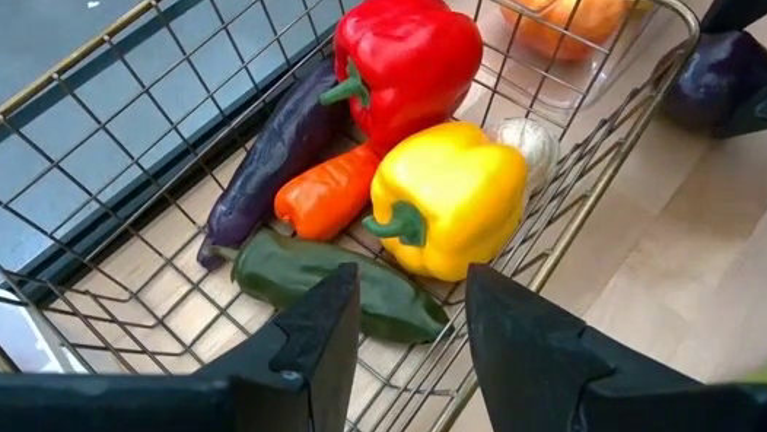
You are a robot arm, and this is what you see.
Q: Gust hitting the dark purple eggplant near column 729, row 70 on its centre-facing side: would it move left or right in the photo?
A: Right
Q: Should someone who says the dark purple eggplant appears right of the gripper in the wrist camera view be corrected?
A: No
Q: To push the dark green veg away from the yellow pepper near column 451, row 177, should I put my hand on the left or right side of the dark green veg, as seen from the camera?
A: Right
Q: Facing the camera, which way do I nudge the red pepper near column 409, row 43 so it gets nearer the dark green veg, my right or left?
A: Right
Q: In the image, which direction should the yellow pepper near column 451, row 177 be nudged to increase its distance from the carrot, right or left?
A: Right
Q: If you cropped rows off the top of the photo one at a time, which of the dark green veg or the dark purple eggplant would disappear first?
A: The dark purple eggplant
